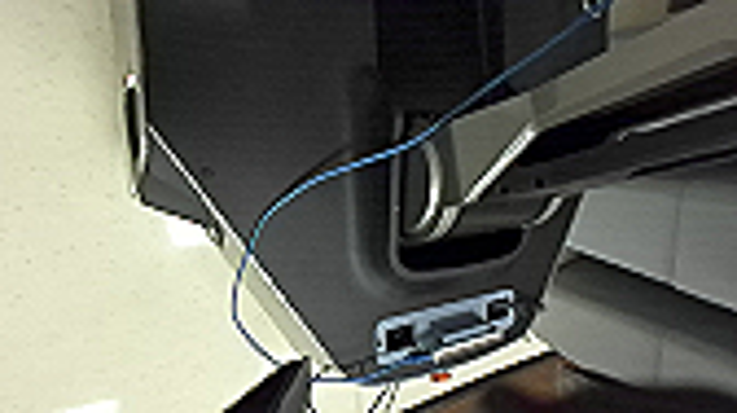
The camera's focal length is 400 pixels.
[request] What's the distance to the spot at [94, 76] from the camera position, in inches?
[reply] 21.8 inches.
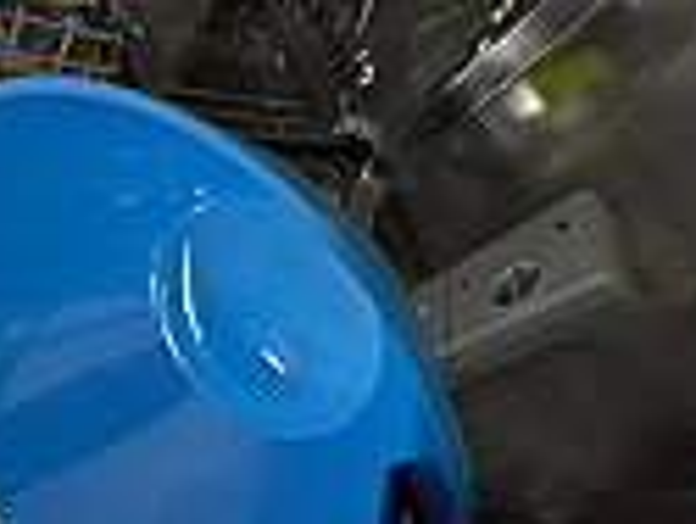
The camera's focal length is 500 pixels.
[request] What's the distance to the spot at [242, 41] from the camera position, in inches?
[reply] 25.4 inches.
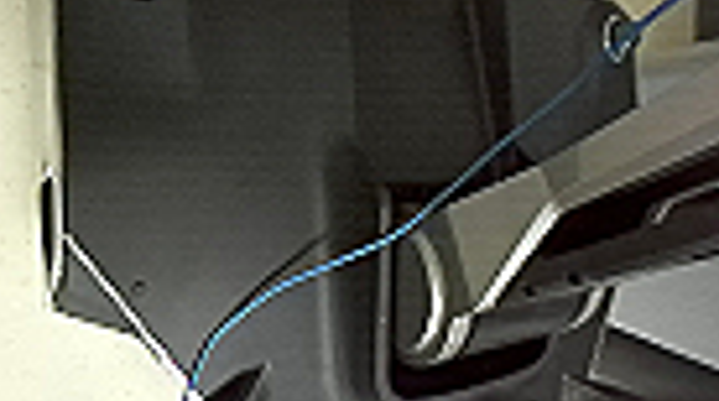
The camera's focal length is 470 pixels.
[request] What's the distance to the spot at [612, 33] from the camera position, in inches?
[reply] 22.6 inches.
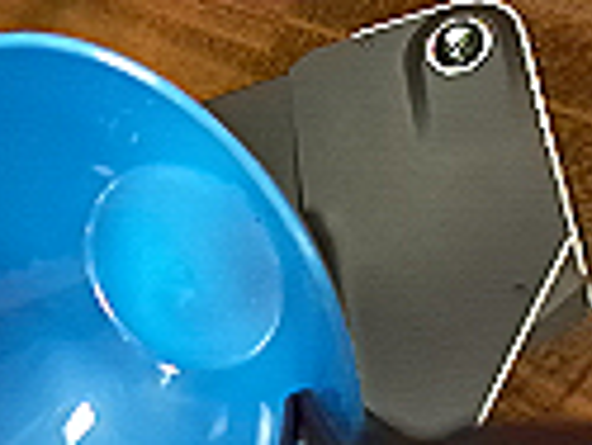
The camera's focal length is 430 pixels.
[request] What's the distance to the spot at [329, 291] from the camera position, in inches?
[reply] 3.8 inches.
